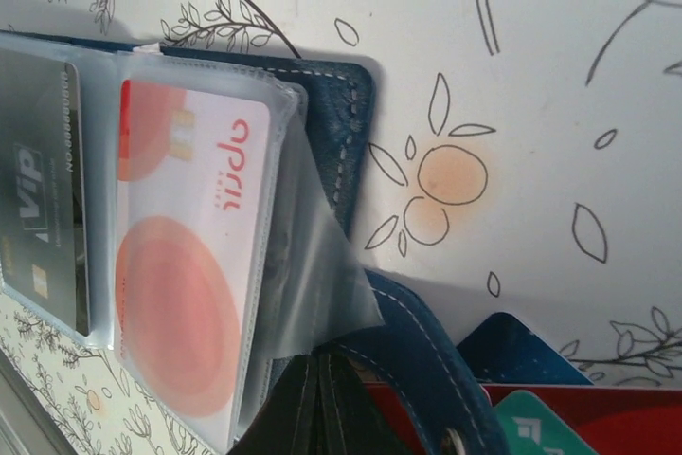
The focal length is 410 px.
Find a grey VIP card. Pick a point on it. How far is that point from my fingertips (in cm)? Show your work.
Where the fingertips would meet: at (324, 375), depth ≈ 9.5 cm
Grey VIP card: at (28, 82), depth ≈ 11.5 cm
Forward = object depth - fingertip depth = 11.5 - 9.5 = 2.0 cm
Right of the fingertips ≈ -8.4 cm
Down from the fingertips ≈ -7.6 cm
Total distance = sqrt(forward^2 + right^2 + down^2) = sqrt(2.0^2 + (-8.4)^2 + (-7.6)^2) = 11.5 cm
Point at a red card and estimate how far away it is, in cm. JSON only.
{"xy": [628, 421], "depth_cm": 6.7}
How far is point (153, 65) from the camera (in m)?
0.10
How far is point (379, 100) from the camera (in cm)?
8.0
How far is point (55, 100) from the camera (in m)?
0.11
